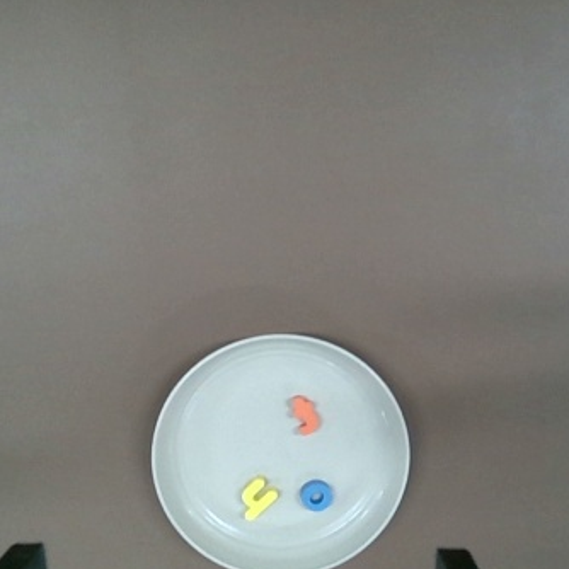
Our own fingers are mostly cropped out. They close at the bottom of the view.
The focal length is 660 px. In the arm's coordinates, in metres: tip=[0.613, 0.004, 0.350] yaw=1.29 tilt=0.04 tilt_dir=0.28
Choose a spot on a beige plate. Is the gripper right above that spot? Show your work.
Beige plate: pixel (203, 421)
Where the gripper would land: (263, 337)
Error right in the image ≈ -0.048 m
Error up in the image ≈ -0.069 m
Image right, in the arm's axes = (cos(yaw), sin(yaw)) = (cos(1.29), sin(1.29)) = (0.277, 0.961)
Image up, in the arm's axes = (-sin(yaw), cos(yaw)) = (-0.961, 0.277)
Move = error right × image right + error up × image up = -0.048 × (0.277, 0.961) + (-0.069) × (-0.961, 0.277) = (0.053, -0.065) m
Goal = tip + move = (0.613, 0.004) + (0.053, -0.065) = (0.666, -0.061) m
Distance to move = √(0.053² + (-0.065)²) = 0.084 m
Lined up (within 0.02 m)? 0.084 ≥ 0.02, so no
